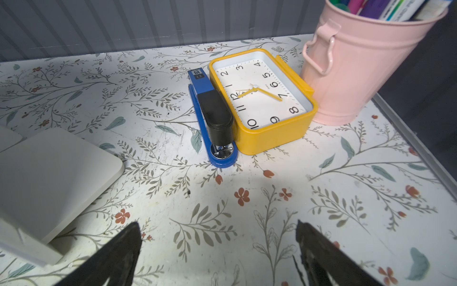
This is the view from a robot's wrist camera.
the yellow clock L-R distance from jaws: right: 2.2 inches
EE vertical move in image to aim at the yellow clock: up
